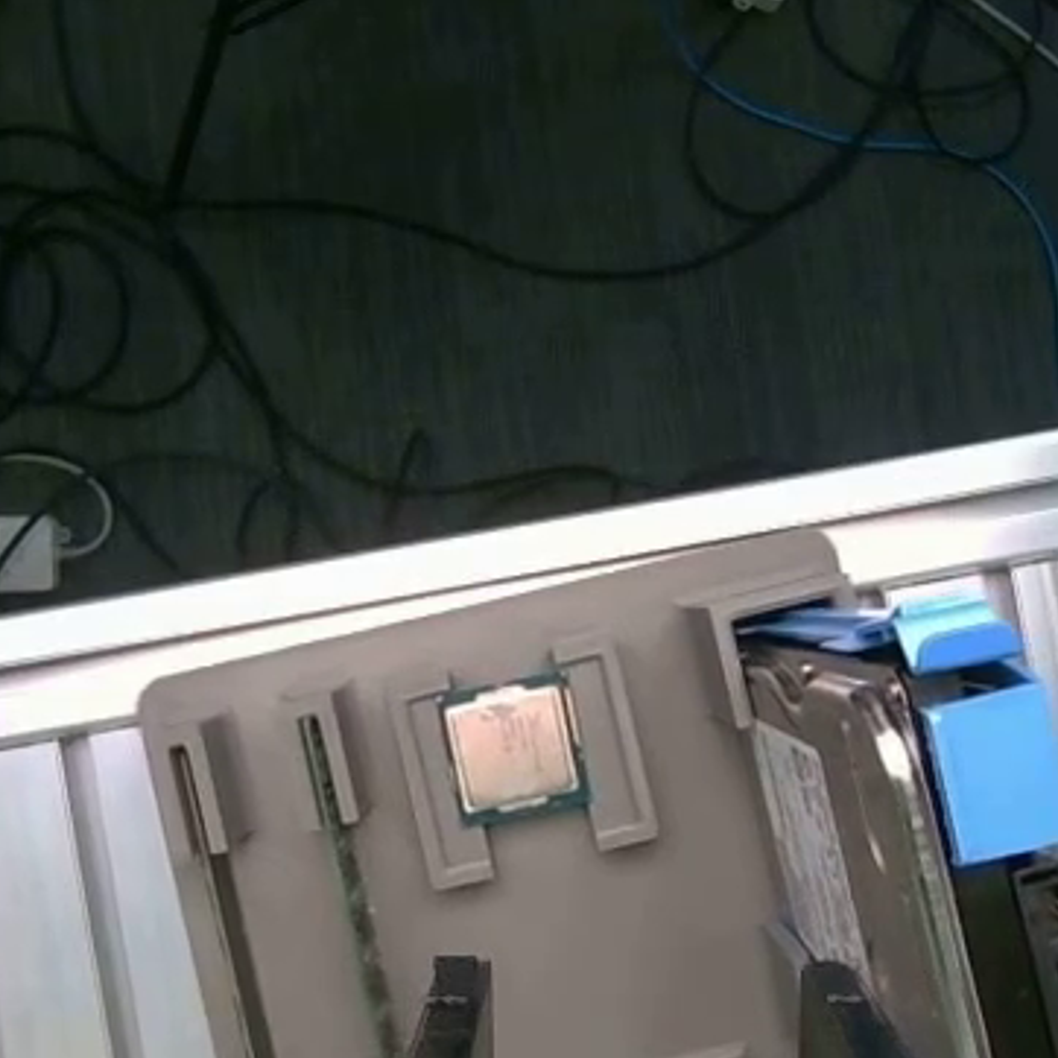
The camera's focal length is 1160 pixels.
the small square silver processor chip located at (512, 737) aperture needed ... 0.035 meters
